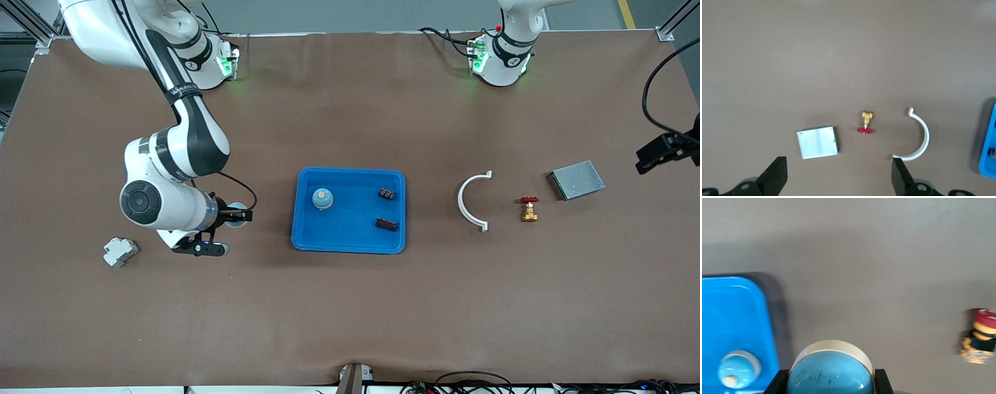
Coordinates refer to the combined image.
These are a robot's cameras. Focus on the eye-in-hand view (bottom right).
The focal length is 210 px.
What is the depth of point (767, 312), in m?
0.297
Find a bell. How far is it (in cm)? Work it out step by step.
Position in the image: (830, 387)
Endpoints: (787, 385), (874, 385)
Size in pixels = 874 − 787 = 87 px
Real size ≈ 5.6 cm
Depth = focal length × real size ÷ size in pixels = 210 × 5.6 ÷ 87 = 13.5 cm
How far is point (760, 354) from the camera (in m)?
0.358
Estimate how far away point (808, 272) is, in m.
0.306
